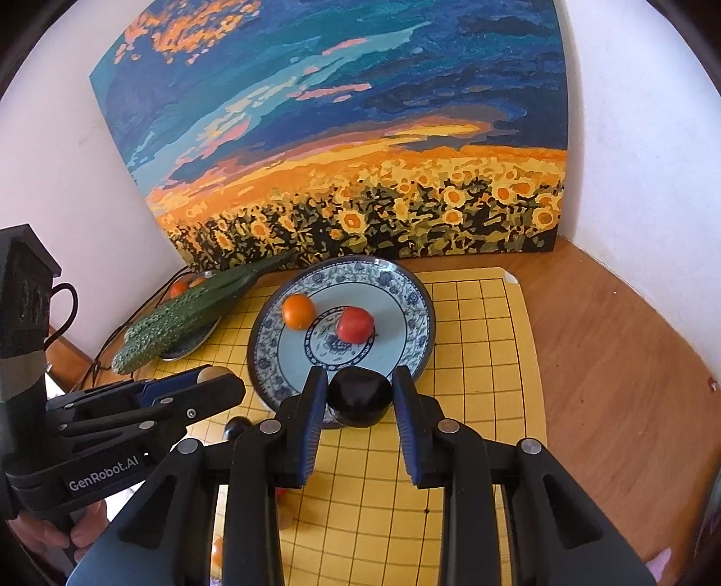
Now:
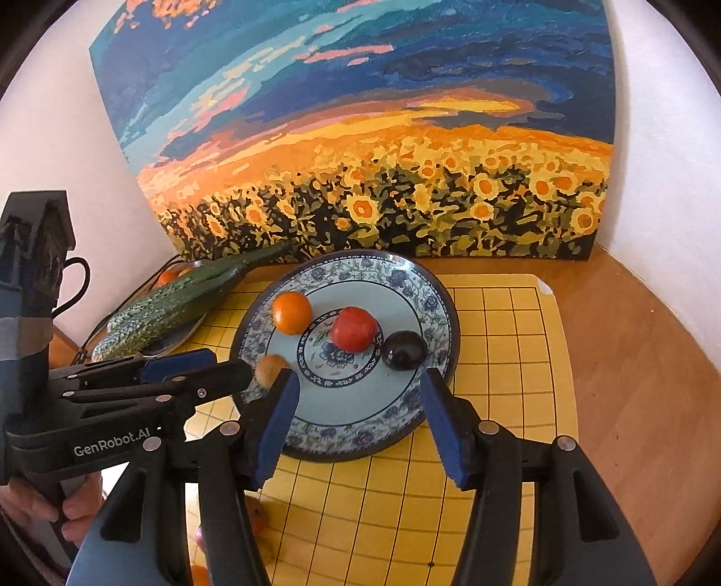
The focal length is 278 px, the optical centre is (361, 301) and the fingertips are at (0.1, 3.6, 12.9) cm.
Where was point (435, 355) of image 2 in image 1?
[417, 340]
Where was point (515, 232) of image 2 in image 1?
[483, 232]
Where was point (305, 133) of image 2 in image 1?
[301, 160]
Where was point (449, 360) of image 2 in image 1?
[427, 343]
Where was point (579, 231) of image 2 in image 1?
[541, 227]
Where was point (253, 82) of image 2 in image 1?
[253, 116]
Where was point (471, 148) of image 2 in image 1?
[439, 166]
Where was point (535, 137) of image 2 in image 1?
[494, 152]
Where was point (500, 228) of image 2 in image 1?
[469, 230]
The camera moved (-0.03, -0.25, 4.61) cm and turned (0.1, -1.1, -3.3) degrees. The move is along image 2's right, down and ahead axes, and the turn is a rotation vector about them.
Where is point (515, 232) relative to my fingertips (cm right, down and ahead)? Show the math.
In image 1: (483, 232)
Lens distortion: too large to triangulate
Estimated depth ≈ 20.7 cm
Right of the camera ≈ 13.3 cm
Down from the camera ≈ -6.0 cm
From the fingertips = (right, down, depth) - fingertips = (13.3, -6.0, 20.7) - (0.1, 3.6, 12.9) = (13.2, -9.6, 7.8) cm
Is that point where the fingertips would close? no
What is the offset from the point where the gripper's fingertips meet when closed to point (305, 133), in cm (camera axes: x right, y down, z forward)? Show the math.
In image 1: (301, 160)
Lens distortion: too large to triangulate
Estimated depth ≈ 18.4 cm
Right of the camera ≈ -4.4 cm
Down from the camera ≈ -13.1 cm
From the fingertips = (right, down, depth) - fingertips = (-4.4, -13.1, 18.4) - (0.1, 3.6, 12.9) = (-4.5, -16.7, 5.5) cm
Is that point where the fingertips would close? no
